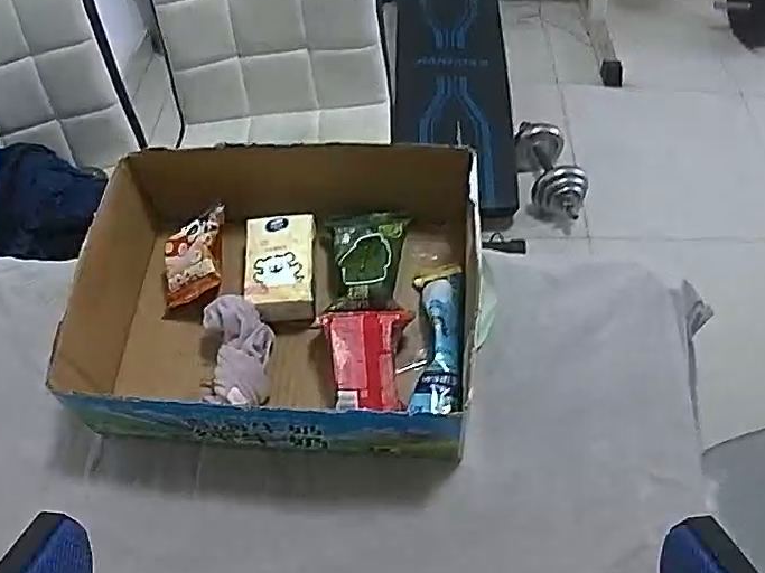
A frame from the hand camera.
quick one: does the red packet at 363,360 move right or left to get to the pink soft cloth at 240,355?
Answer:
left
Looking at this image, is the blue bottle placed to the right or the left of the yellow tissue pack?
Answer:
right
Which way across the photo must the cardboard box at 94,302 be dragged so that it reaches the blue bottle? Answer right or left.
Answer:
right
